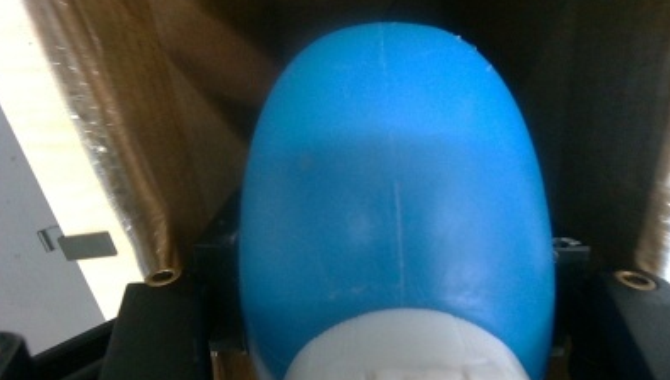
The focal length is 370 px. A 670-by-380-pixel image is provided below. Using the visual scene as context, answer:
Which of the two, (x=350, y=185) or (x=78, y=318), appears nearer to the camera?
(x=350, y=185)

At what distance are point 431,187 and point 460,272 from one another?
15mm

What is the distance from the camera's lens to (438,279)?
0.198 ft

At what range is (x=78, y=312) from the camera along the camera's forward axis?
1.20 metres

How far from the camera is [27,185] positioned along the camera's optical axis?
102.2 centimetres

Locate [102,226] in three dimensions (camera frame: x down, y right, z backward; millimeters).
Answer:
(29, -182, -286)

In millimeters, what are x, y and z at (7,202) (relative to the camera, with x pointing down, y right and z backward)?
(37, -936, -1047)

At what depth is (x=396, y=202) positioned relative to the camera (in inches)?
2.42

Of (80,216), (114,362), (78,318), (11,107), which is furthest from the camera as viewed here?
(78,318)

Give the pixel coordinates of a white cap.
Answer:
(401, 360)

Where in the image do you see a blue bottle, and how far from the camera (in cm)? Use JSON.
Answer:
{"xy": [396, 204], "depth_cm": 6.1}

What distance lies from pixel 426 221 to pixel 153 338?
48 mm

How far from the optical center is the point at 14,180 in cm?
101.9

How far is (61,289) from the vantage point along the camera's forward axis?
1160 millimetres

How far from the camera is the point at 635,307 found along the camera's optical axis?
0.06 meters

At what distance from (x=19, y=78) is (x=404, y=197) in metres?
0.30

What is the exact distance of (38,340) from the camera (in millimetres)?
1257

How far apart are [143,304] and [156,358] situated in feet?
0.04

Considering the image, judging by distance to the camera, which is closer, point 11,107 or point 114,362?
point 114,362
